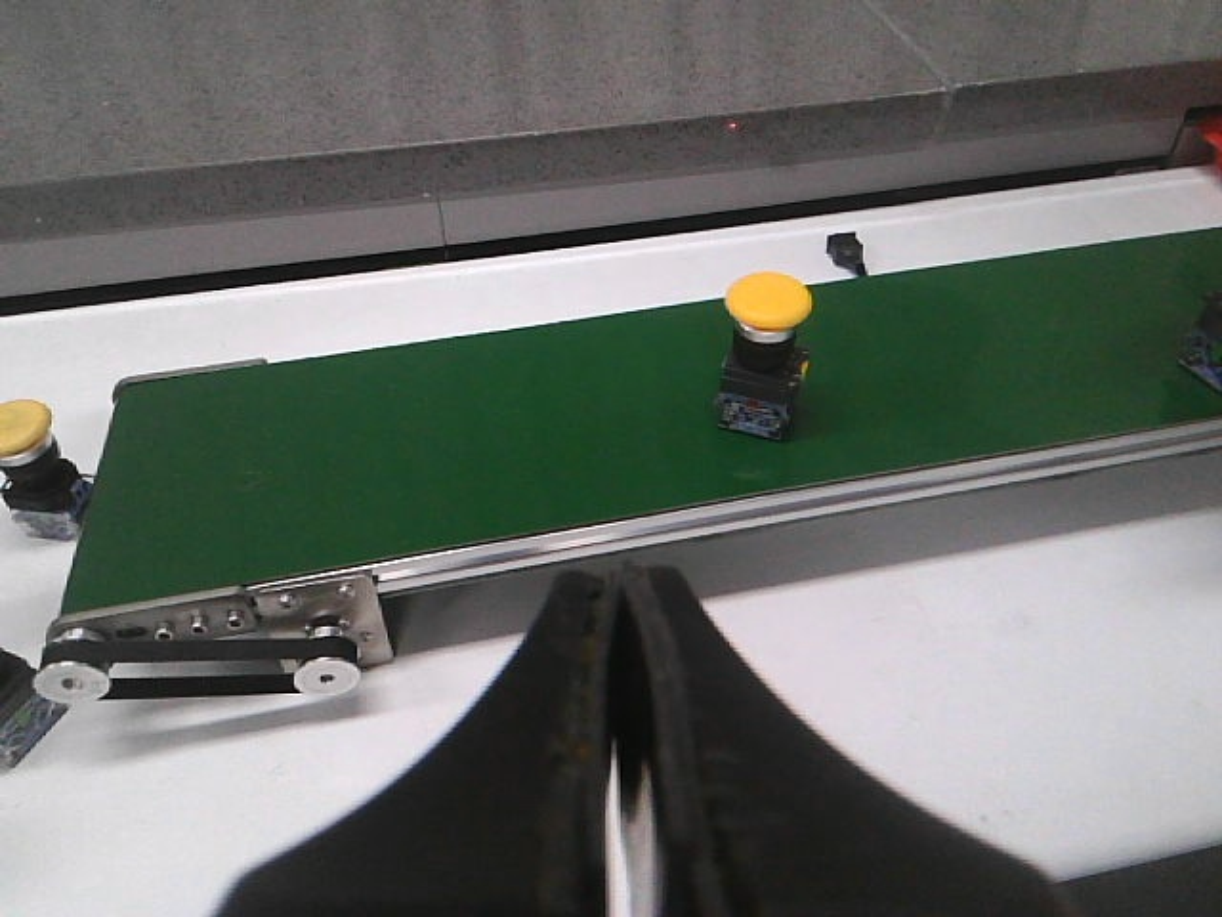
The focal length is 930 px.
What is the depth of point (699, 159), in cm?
66.9
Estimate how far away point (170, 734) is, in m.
0.423
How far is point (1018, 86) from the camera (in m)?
0.674
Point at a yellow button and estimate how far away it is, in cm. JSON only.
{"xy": [770, 300], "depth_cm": 41.6}
